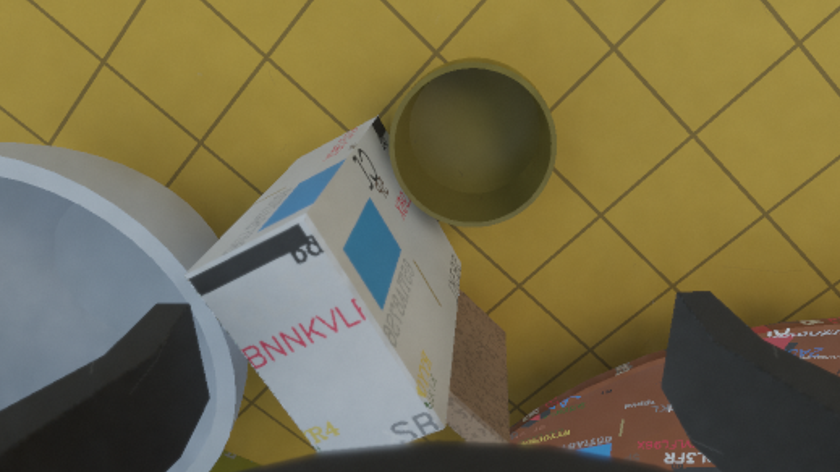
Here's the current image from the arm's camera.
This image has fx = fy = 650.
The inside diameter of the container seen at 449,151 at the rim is 1.6 inches.
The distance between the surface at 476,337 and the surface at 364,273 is 2.9 inches.
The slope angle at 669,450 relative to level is 0°.
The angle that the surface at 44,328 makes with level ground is 58°.
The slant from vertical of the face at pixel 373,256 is 0°.
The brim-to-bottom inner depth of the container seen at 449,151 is 0.8 inches.
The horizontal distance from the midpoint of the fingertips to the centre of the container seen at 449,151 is 0.9 inches.
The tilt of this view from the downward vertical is 23°.
